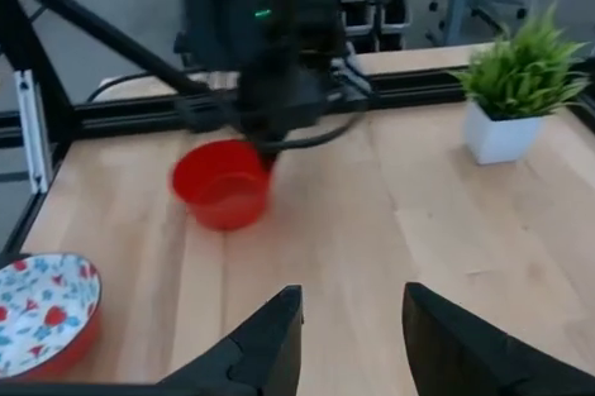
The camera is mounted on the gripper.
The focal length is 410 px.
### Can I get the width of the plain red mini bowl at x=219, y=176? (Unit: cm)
The plain red mini bowl at x=219, y=176 is roughly 9.8 centimetres across.

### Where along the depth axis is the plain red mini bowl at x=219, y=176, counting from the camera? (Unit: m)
From the lens, the plain red mini bowl at x=219, y=176 is about 0.492 metres away.

